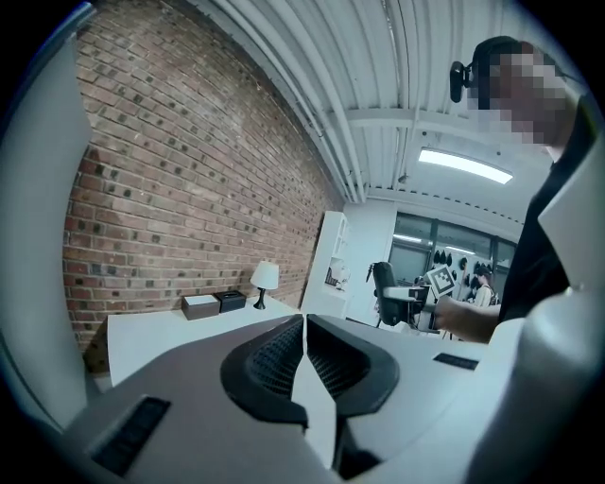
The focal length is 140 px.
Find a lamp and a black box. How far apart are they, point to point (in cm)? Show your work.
Lamp: pixel (266, 278), depth ≈ 99.7 cm
Black box: pixel (232, 300), depth ≈ 85.6 cm
Difference across the image ≈ 24.1 cm
Depth difference = 99.7 - 85.6 = 14.1 cm
Distance = √(difference across the image² + depth difference²) = √(24.1² + 14.1²) = 27.9 cm
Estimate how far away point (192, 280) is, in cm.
71.9
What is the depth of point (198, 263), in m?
0.747
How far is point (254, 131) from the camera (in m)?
0.869
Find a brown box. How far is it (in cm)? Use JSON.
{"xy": [196, 306], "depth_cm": 63.3}
